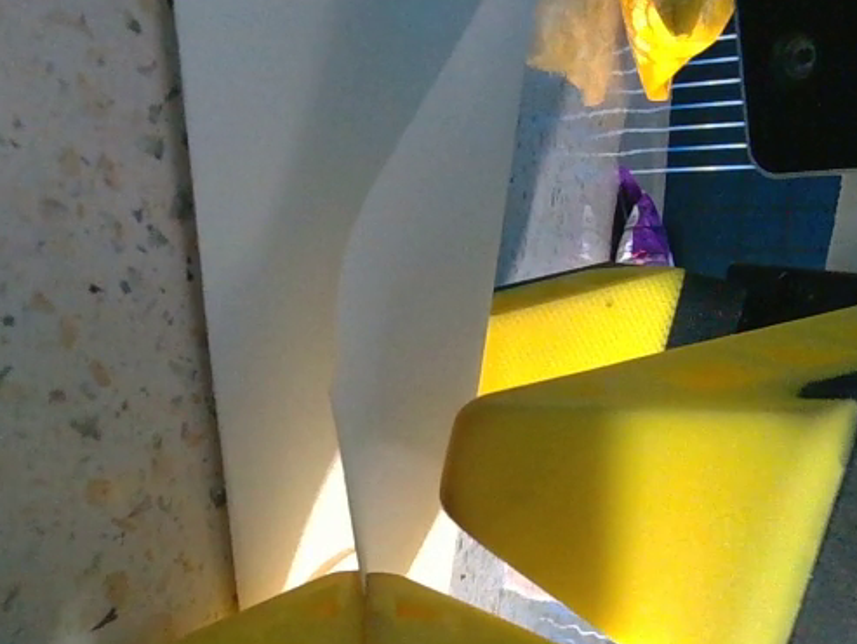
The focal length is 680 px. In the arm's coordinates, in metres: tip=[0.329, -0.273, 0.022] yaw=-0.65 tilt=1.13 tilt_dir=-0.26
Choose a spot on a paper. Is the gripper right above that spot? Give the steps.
Paper: at (352, 72)
Going straight down, the gripper lands at: (363, 611)
Error right in the picture ≈ 0.014 m
Error up in the picture ≈ 0.076 m
Picture right, in the arm's axes = (cos(yaw), sin(yaw)) = (cos(-0.65), sin(-0.65)) = (0.796, -0.605)
Picture up, in the arm's axes = (-sin(yaw), cos(yaw)) = (0.605, 0.796)
Move = error right · picture right + error up · picture up = 0.014 · (0.796, -0.605) + 0.076 · (0.605, 0.796) = (0.057, 0.052) m
Target = tip + move = (0.329, -0.273) + (0.057, 0.052) = (0.386, -0.221) m
Distance to move = √(0.057² + 0.052²) = 0.077 m
Lined up (within 0.02 m)? 0.077 ≥ 0.02, so no
